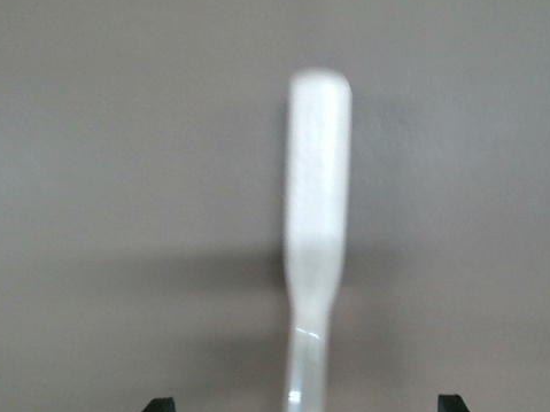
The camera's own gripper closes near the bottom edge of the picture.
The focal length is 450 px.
Forward gap along the tool axis between gripper tips and the brush handle at (319, 106), in inches?
roughly 5.1 in

pointing at the brush handle at (319, 106): required horizontal and vertical move
I need it in inches.
0.1 in to the right, then 5.2 in up

